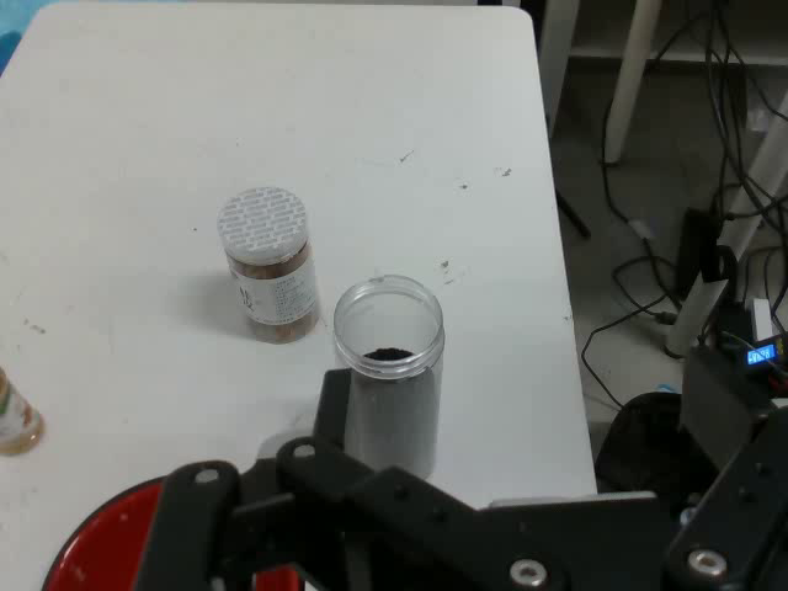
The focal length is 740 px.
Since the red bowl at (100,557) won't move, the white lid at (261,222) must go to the left in the image to meet it.
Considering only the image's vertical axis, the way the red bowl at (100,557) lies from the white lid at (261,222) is down.
